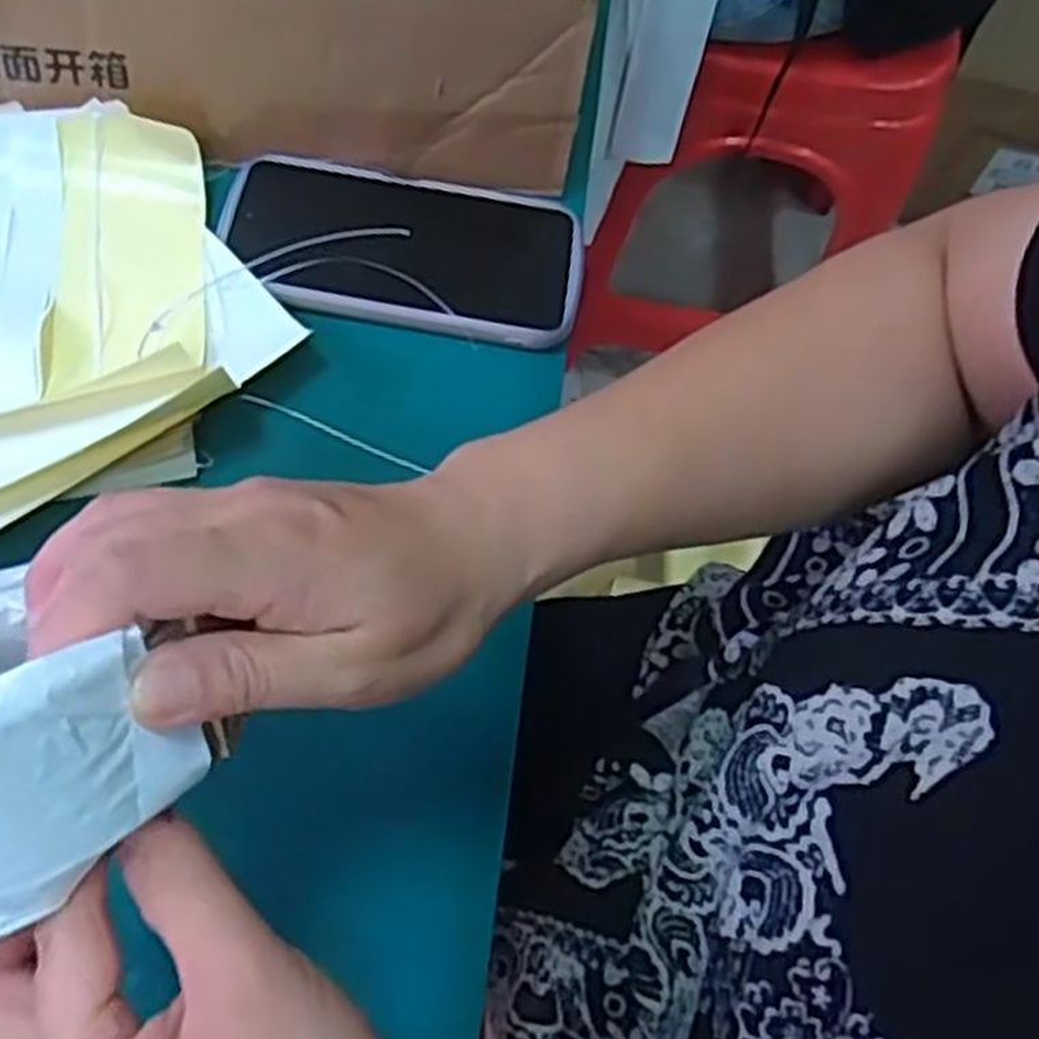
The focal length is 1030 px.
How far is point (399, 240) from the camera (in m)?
0.48
